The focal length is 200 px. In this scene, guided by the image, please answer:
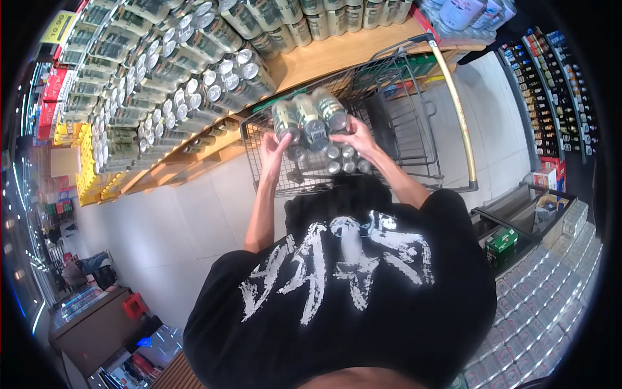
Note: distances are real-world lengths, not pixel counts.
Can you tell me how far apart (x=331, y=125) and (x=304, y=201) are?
0.850 feet

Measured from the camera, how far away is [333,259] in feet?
0.975

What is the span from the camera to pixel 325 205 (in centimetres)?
55.1

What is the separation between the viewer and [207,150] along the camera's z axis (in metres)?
1.060

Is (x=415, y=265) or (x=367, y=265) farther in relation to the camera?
(x=367, y=265)

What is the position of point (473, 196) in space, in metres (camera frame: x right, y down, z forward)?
(1.366, 0.030, 1.179)

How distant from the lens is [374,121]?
76.4 cm

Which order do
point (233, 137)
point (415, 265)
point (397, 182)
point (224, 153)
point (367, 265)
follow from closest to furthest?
1. point (415, 265)
2. point (367, 265)
3. point (397, 182)
4. point (233, 137)
5. point (224, 153)

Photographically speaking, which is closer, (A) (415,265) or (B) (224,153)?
(A) (415,265)

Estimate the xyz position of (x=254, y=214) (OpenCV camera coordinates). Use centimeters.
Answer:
(-12.1, 5.1, 47.3)

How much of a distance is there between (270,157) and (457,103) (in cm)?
55.8

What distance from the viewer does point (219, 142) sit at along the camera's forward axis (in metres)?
1.045

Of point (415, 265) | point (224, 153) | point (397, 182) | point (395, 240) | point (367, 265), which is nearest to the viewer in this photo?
point (415, 265)

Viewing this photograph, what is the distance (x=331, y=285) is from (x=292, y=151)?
14.94 inches

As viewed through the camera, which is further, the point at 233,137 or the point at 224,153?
the point at 224,153

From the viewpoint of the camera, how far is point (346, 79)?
67.4 centimetres

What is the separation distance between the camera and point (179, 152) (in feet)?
2.951

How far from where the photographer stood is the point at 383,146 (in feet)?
2.486

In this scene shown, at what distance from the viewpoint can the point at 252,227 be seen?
463mm

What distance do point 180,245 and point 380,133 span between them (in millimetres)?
2005

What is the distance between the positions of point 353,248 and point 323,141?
1.028 feet

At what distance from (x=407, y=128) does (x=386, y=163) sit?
0.247 metres

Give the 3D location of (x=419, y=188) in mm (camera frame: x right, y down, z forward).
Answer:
(266, -11, 407)
